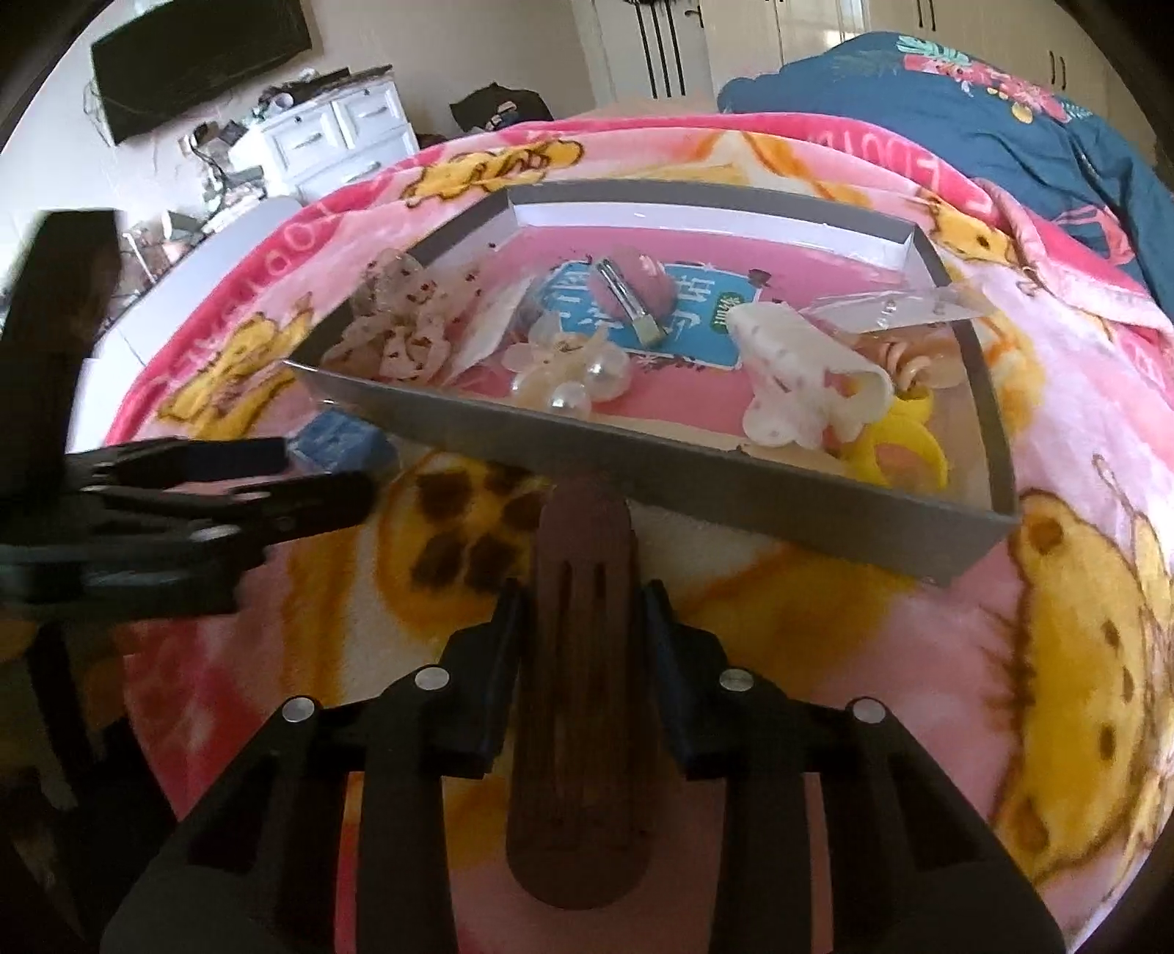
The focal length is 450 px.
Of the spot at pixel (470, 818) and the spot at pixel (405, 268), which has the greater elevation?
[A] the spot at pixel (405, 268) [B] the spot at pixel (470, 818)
A

